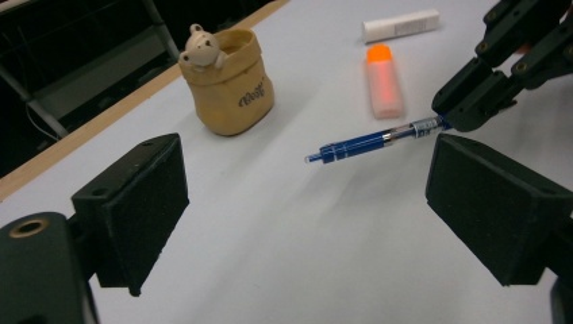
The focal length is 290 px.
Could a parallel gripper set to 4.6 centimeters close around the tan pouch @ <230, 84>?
no
